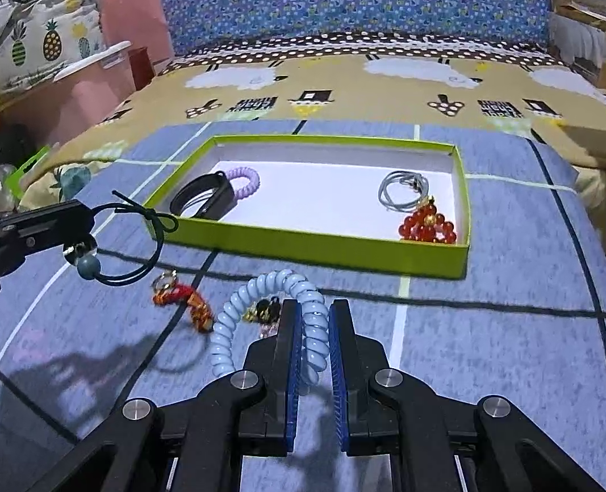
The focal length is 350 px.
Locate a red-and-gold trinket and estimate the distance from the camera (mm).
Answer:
(184,293), 250 mm

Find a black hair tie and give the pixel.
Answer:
[133,265]

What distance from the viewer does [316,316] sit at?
12.4 cm

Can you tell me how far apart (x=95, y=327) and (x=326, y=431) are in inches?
7.52

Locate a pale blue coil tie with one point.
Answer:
[269,302]

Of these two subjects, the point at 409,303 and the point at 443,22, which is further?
the point at 443,22

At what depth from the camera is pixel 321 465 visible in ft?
0.51

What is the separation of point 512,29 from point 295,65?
3.024 ft

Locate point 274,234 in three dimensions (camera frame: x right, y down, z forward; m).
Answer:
(-0.021, -0.008, 0.256)

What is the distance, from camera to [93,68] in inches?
34.83

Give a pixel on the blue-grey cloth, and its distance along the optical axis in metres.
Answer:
(513,353), 0.184 metres

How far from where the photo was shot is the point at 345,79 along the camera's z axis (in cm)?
82.2

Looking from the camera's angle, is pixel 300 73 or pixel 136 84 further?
pixel 136 84

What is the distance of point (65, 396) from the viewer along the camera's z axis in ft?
0.62

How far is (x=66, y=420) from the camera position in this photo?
0.17 meters

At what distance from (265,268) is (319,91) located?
626mm

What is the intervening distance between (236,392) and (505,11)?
1.54 meters

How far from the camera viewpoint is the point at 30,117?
87.8 cm

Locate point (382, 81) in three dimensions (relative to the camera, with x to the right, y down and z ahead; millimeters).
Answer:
(200, -413, 795)

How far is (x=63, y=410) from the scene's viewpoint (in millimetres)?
180

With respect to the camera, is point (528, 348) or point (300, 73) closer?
point (528, 348)
